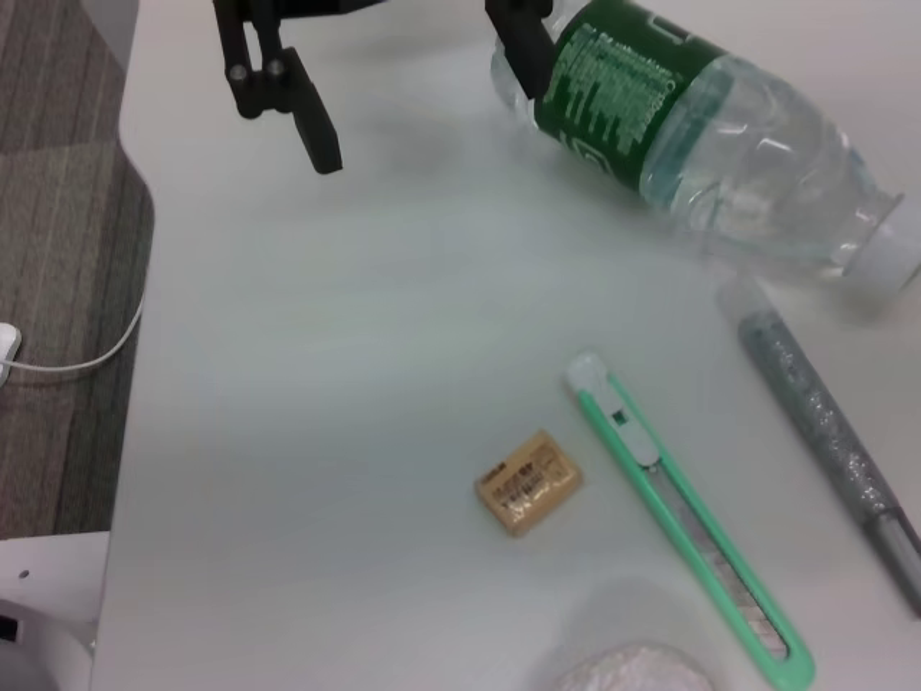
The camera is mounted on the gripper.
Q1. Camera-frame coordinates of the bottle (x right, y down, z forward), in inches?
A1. (3.4, -2.8, 12.1)

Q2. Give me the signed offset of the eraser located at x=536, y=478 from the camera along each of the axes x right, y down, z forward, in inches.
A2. (0.9, 1.8, 11.7)

